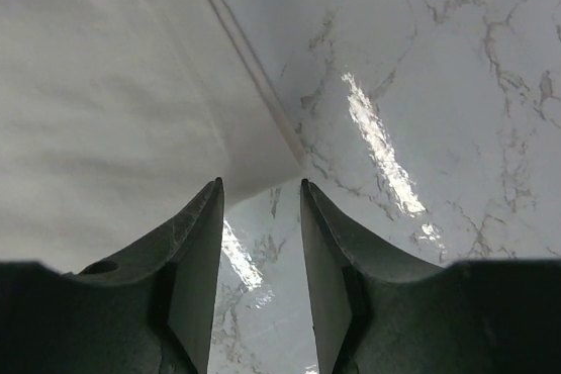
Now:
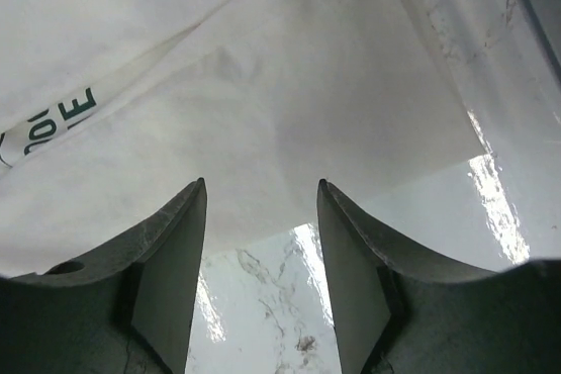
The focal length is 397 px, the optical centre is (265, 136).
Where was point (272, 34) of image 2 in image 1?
out of view
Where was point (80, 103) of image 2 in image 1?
out of view
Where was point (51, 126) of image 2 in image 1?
out of view
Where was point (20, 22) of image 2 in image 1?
out of view
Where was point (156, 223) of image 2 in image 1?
on the gripper
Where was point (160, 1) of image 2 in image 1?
out of view
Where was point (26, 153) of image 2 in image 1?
out of view
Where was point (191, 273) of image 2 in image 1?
on the gripper
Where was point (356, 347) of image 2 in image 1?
on the gripper
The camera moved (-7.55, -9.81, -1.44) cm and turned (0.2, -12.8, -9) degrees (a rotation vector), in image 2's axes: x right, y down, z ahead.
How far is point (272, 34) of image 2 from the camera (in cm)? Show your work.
In image 1: out of view, so can't triangulate
Estimated depth ≈ 19.8 cm
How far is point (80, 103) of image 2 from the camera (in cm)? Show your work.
In image 1: out of view, so can't triangulate
Estimated depth ≈ 24.6 cm
